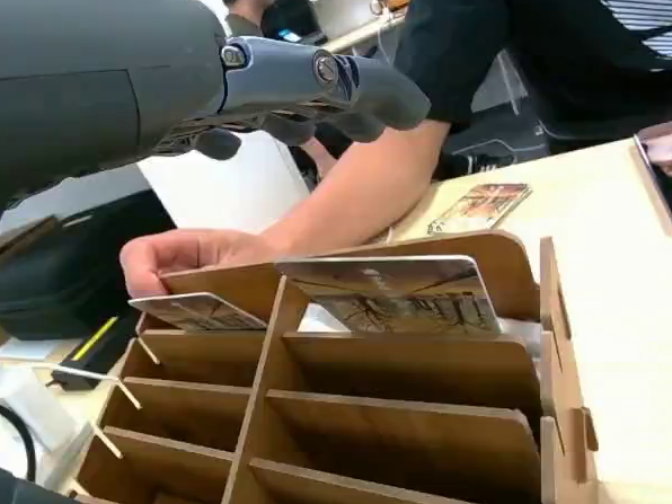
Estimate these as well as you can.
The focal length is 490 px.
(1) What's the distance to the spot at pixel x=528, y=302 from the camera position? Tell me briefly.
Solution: Estimated at 18.7 centimetres.
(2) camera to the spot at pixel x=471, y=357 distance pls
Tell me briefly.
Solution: 16.5 centimetres or so.
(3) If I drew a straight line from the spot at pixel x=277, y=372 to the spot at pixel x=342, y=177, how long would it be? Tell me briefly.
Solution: approx 30.8 centimetres
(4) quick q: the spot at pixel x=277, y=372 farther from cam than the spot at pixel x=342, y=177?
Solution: no
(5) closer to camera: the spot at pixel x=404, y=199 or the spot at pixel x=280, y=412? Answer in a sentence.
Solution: That's the spot at pixel x=280, y=412.
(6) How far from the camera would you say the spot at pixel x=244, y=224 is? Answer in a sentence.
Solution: The depth is 50.8 centimetres.
